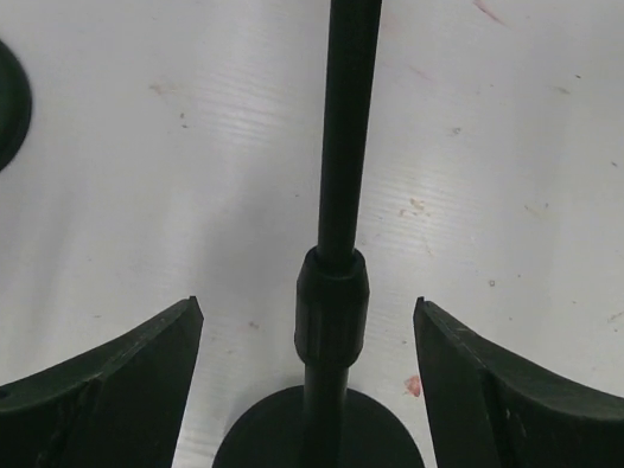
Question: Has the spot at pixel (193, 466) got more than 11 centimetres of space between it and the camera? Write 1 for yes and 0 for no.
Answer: 1

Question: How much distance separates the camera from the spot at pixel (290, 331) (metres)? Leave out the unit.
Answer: 0.282

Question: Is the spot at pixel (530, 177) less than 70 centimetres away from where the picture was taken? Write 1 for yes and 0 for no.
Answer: 1

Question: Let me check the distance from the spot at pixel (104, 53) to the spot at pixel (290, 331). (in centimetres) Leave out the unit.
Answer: 20.6

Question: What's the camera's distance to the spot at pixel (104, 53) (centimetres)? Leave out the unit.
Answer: 29.4

